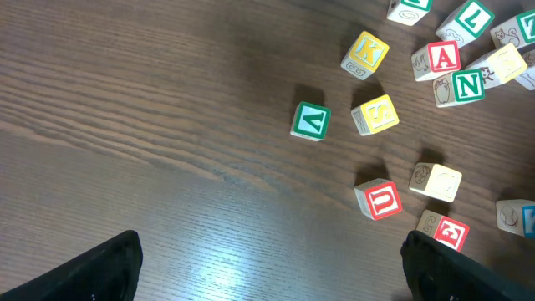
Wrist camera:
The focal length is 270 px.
How wide should I open the fingers to get around the yellow block at column 369, row 51? Tell me briefly.
Answer: 3.1 centimetres wide.
Teleop here, how wide is the green-edged wooden cube at column 313, row 115 so I can set the jaws? Tell me briefly.
Answer: Somewhere near 3.2 centimetres.
Please determine how far apart the yellow block at column 369, row 51 and the green-edged wooden cube at column 313, row 115 are. Answer in a sentence.
Answer: It's about 8.3 centimetres.
Distance of the green-edged wooden cube at column 313, row 115 from the lens? Answer in a sentence.
Answer: The depth is 25.7 centimetres.
